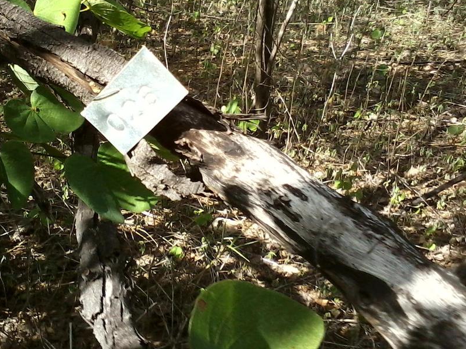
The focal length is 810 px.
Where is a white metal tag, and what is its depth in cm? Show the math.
Location: (134, 100)
Opposite edges: (103, 133), (165, 68)
Span in pixels = sqrt((165 - 103)^2 + (133 - 68)^2) = 90 px
Physical span: about 7.2 cm
Depth = focal length * physical span / span in pixels = 810 * 7.2 / 90 = 64.8 cm
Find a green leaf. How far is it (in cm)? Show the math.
Location: (40, 117)
Opposite edges: (3, 115), (83, 119)
Span in pixels = sqrt((83 - 3)^2 + (119 - 115)^2) = 80 px
Physical span: about 7.0 cm
Depth = focal length * physical span / span in pixels = 810 * 7.0 / 80 = 70.9 cm
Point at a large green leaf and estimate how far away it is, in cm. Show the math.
Location: (107, 184)
Opposite edges: (66, 159), (147, 209)
Span in pixels = sqrt((147 - 66)^2 + (209 - 159)^2) = 95 px
Physical span: about 8.3 cm
Depth = focal length * physical span / span in pixels = 810 * 8.3 / 95 = 70.8 cm
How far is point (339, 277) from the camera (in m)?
0.56
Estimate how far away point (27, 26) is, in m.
0.67
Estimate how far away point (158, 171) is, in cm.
67.0
